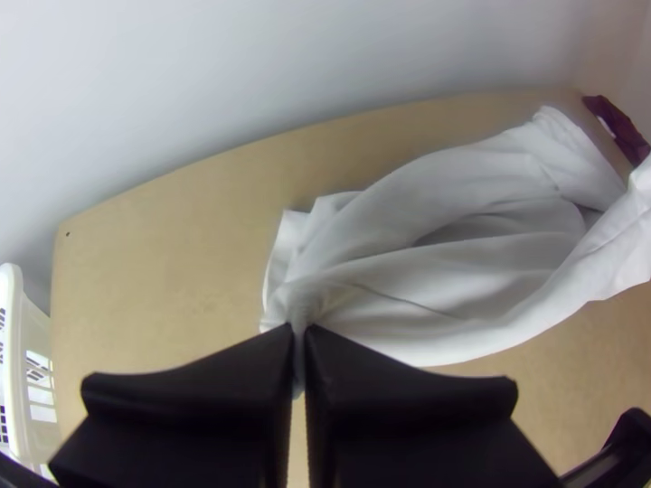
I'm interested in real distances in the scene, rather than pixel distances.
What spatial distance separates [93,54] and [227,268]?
33.9 centimetres

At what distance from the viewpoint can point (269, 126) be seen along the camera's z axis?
48.3cm

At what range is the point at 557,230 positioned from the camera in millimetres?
272

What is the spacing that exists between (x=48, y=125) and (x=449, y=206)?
0.52 m

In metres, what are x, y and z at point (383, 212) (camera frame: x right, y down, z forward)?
(0.045, -0.024, 0.238)

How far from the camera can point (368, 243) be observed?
8.82 inches

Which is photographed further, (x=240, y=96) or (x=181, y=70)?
(x=240, y=96)

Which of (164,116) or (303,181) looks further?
(164,116)

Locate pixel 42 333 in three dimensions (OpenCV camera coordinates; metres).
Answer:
(-0.302, 0.096, 0.222)

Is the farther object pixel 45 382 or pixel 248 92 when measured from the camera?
pixel 248 92

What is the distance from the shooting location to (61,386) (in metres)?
0.19

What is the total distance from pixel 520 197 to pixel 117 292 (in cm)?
43.3

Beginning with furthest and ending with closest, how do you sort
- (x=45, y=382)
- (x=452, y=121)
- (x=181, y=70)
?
(x=452, y=121) > (x=181, y=70) > (x=45, y=382)

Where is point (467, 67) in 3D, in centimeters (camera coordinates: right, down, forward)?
(31.7, -38.0, 54.7)

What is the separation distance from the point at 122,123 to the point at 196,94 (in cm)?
11.8

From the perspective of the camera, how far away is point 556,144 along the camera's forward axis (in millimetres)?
325

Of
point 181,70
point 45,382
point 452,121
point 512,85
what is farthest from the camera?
point 512,85

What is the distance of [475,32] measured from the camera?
47.8cm

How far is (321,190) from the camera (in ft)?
1.06

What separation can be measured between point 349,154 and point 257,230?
0.14m

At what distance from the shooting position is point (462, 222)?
0.853 ft

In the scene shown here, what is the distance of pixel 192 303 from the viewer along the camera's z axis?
0.817 feet

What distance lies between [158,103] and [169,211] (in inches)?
7.39
